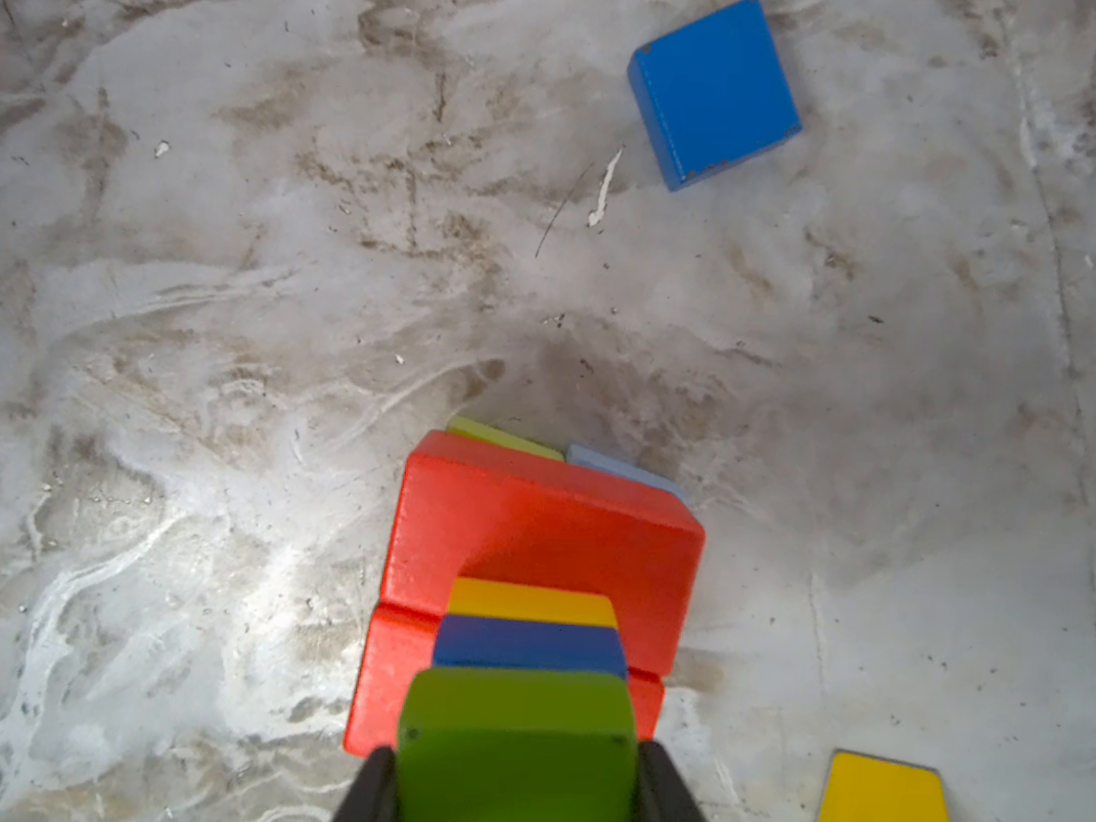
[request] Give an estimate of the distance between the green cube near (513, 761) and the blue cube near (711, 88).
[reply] 134mm
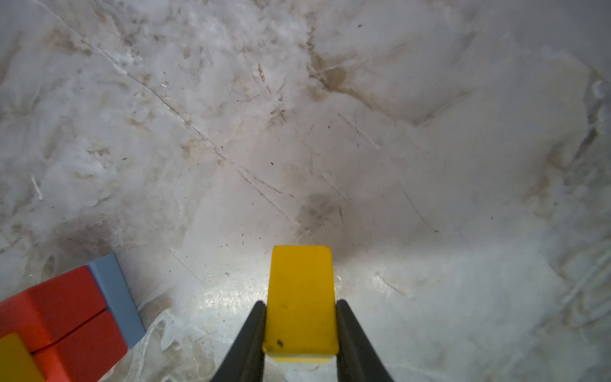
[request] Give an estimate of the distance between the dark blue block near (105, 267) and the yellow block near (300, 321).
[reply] 142mm
